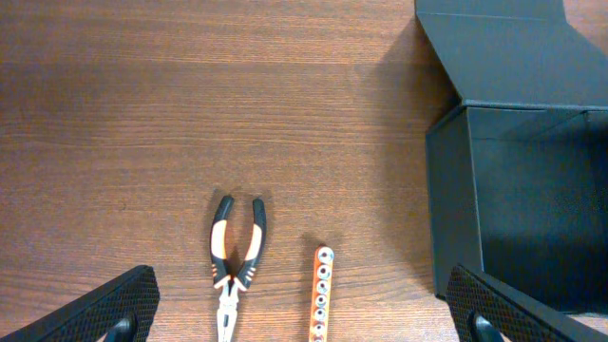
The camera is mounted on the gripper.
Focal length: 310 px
1. Assume the pliers located at x=237, y=283 stays where it is. Does the gripper need to move right to align with it?
No
2. Based on the image, should the gripper go right or left to steer clear of the socket strip located at x=324, y=253?
Left
